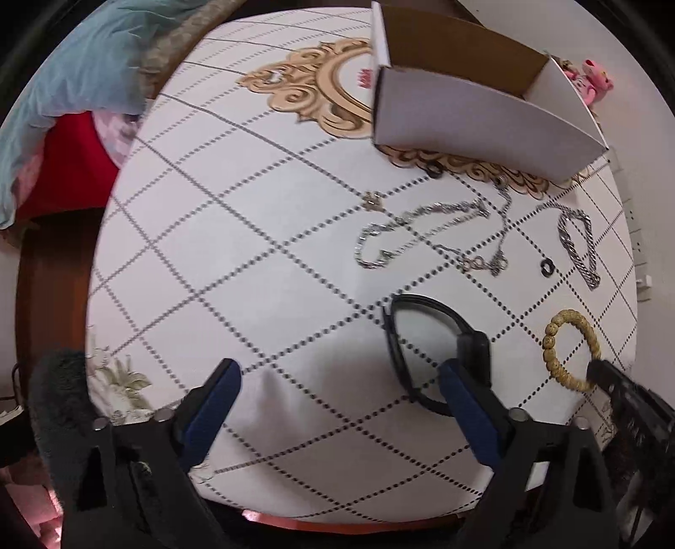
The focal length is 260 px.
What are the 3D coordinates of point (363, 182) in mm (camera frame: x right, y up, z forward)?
(16, 69, 160)

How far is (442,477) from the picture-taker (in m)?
0.132

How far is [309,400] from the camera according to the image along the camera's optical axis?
14.2cm

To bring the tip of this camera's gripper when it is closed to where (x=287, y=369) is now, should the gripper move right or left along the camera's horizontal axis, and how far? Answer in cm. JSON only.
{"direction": "left", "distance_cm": 3.0}

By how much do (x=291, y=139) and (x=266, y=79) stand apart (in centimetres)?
9.4

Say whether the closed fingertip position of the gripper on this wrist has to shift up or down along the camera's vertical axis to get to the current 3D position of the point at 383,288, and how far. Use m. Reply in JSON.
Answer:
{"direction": "up", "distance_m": 0.034}

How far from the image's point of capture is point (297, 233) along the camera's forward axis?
15.6 centimetres

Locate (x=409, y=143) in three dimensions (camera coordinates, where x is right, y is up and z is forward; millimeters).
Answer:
(49, 101, 158)

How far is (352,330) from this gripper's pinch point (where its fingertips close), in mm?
21

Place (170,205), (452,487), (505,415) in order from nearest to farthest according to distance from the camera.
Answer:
1. (505,415)
2. (452,487)
3. (170,205)

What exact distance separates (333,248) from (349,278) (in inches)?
0.82

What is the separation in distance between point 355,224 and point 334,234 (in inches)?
0.55

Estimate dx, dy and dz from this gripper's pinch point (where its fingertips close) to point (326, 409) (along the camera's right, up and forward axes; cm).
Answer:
(-0.7, -3.8, 1.1)

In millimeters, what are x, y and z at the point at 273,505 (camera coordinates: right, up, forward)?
(-47, -155, 131)

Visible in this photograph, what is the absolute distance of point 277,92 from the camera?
0.175 meters

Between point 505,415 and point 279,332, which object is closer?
point 505,415

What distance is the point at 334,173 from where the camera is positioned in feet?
0.529

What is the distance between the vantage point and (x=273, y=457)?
0.137 meters

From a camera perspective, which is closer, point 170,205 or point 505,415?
point 505,415

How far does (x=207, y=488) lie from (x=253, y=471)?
50mm

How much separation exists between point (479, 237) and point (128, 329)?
0.264 m

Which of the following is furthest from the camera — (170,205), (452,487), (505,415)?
(170,205)

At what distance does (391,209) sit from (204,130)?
172 mm

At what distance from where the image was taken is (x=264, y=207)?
0.159 m

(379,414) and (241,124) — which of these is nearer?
(379,414)

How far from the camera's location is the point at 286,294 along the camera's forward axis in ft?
0.494

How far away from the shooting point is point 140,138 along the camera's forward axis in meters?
0.174
